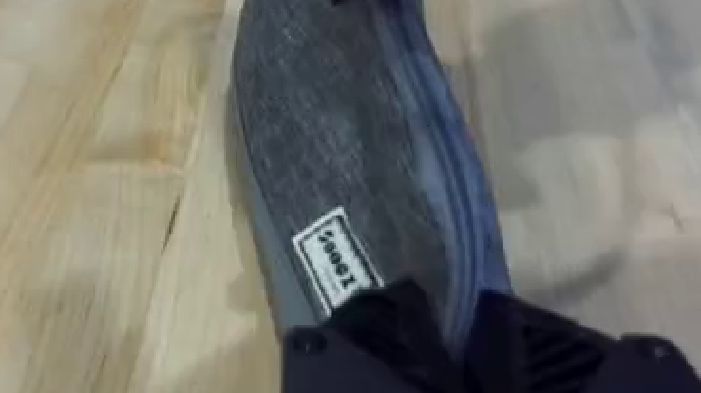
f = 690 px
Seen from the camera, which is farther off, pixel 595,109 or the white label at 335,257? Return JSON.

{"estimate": "pixel 595,109"}

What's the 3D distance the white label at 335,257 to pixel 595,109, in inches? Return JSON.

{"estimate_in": 7.4}

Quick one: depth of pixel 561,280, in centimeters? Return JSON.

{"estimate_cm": 27.9}

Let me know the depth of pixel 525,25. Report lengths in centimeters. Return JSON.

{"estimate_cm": 40.5}

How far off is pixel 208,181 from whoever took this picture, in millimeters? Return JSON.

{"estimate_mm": 301}

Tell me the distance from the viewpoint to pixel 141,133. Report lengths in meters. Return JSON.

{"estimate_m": 0.320}

